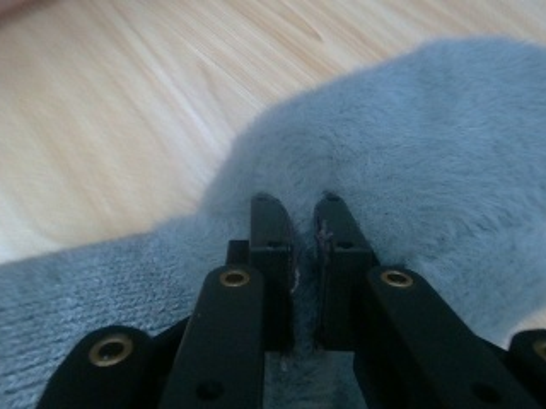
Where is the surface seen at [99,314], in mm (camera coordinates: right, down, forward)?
(-44, 28, 92)

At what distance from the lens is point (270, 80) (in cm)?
17.5

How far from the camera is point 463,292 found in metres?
0.102

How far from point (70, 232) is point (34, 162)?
0.035 metres

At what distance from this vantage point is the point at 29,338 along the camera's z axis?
83 mm

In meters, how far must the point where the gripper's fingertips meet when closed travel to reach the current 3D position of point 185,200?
0.051

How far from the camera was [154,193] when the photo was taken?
0.476 feet

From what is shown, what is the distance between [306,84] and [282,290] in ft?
0.414

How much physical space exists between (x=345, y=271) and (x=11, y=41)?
187 mm

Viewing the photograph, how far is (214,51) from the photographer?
0.179m

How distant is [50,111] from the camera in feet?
0.506

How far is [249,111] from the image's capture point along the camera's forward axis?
167 mm

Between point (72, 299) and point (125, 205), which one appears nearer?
point (72, 299)

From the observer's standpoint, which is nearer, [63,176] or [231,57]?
[63,176]

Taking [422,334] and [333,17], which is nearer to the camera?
[422,334]

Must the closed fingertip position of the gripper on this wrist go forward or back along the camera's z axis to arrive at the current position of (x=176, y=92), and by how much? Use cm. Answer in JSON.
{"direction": "forward", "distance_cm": 5.3}

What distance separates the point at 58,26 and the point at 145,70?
2.01 inches

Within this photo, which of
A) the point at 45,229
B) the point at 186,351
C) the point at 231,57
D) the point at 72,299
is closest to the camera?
the point at 186,351

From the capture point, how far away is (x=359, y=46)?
19.1 cm

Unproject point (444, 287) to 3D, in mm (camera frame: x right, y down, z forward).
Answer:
(46, 22, 102)

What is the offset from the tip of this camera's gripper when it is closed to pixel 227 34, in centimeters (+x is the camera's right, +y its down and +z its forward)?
(-2.7, -9.1, 7.2)

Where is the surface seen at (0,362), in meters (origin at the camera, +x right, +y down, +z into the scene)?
(-0.060, 0.035, 0.079)

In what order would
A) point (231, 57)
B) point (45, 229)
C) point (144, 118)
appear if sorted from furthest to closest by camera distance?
point (231, 57)
point (144, 118)
point (45, 229)

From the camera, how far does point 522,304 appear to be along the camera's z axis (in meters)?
0.105

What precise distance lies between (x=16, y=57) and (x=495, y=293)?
21.0 cm

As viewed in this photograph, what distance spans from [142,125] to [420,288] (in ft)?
0.431

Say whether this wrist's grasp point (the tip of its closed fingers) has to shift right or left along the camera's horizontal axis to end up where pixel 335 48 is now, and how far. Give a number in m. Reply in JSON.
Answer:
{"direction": "right", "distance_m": 0.027}
